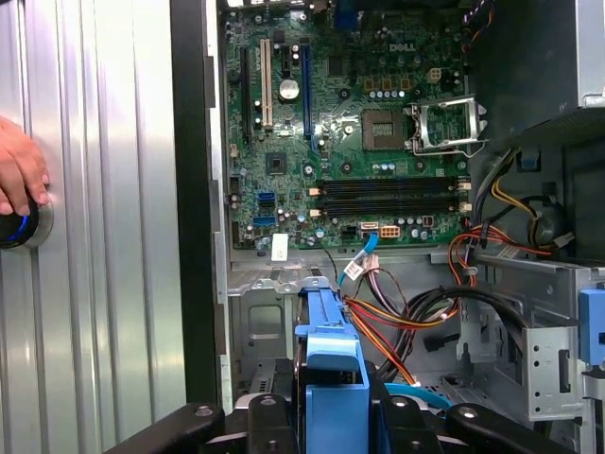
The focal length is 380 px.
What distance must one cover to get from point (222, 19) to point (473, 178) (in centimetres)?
30.7

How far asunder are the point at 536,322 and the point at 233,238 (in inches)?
10.79

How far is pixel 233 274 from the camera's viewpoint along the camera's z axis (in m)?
0.352

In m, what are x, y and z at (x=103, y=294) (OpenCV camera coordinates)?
(-0.213, 0.067, 0.397)

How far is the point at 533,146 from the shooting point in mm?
368

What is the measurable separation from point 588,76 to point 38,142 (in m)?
0.490

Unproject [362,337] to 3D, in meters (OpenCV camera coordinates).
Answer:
(0.064, 0.112, 0.399)

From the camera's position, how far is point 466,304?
13.50 inches

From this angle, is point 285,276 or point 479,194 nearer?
point 285,276

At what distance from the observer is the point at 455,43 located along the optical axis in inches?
14.96

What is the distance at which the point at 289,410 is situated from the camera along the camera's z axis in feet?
0.354

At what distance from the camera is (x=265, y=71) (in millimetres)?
370

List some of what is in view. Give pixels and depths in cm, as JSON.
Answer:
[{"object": "blue carrier", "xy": [331, 355], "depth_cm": 12.5}]

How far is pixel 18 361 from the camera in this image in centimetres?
39.5

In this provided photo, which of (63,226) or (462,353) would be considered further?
(63,226)

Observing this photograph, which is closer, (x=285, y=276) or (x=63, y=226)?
(x=285, y=276)

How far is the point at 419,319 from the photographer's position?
13.68 inches

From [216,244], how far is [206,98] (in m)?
0.089
